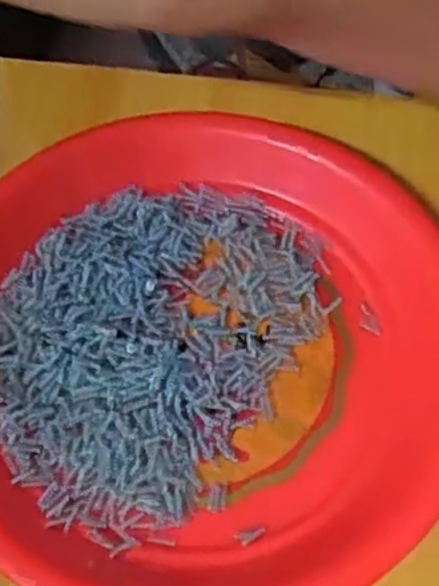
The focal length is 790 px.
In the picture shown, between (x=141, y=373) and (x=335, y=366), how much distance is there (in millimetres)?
85

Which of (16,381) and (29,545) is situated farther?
(16,381)

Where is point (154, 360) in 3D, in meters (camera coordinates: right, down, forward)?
(-0.027, 0.028, 0.332)

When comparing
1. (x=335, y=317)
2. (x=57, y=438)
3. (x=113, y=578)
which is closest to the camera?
(x=113, y=578)

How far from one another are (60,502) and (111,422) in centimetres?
3.8

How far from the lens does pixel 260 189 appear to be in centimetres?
38.2

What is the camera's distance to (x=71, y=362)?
0.33 metres

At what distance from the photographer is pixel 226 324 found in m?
0.35

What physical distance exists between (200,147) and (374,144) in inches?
3.36

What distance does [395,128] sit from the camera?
388 mm

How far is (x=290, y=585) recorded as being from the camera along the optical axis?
28.5cm

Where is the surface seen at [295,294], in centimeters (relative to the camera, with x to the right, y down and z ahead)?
(3.4, 0.1, 35.6)

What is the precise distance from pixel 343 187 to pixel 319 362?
8.6 centimetres

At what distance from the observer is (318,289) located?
35.9 cm

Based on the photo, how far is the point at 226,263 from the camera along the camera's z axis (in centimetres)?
36.3

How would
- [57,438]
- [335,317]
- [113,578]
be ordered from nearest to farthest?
[113,578] < [57,438] < [335,317]

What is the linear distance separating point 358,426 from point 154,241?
124 mm

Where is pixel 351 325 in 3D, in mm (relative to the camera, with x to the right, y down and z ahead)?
(59, 15, 354)

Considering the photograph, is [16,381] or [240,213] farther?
[240,213]

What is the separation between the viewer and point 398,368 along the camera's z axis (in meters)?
0.34

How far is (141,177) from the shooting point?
38.3 cm

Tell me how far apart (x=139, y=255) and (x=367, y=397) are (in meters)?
0.12

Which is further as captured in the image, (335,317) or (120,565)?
(335,317)
